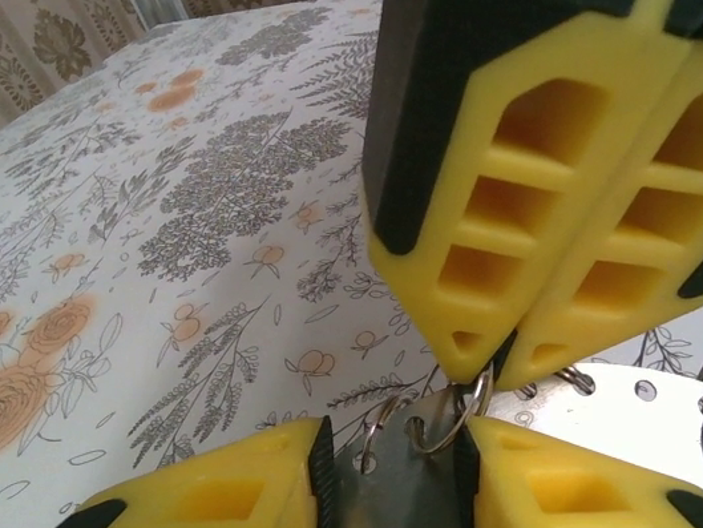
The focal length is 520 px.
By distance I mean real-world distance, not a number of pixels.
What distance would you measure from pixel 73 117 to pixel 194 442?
1.229 ft

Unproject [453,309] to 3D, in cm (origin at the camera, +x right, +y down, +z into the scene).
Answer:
(1.5, 0.6, 7.3)

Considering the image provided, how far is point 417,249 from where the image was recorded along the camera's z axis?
0.07 meters

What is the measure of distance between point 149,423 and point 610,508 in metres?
0.16

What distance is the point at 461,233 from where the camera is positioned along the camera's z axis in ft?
0.21

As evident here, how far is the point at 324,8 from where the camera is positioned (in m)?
0.50

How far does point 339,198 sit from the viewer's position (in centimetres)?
25.3

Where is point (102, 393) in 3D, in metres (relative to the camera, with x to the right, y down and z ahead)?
(-0.092, 0.048, 0.199)

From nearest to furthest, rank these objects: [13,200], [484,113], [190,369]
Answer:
[484,113] → [190,369] → [13,200]

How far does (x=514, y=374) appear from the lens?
0.276ft

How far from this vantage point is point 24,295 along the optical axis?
0.26m

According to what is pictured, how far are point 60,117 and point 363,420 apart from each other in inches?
16.69

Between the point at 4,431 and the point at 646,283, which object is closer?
the point at 646,283

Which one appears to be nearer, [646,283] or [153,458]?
[646,283]

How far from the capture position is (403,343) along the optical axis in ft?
0.58

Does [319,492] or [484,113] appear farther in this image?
[319,492]

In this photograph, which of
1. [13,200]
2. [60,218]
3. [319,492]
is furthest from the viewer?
[13,200]

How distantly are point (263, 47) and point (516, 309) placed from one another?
17.59 inches

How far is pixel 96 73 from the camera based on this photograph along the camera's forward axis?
20.90 inches

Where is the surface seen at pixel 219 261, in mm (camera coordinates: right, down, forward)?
(-60, -1, 241)

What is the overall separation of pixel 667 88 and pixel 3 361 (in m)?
0.26

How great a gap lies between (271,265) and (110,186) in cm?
15.9

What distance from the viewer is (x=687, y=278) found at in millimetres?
68
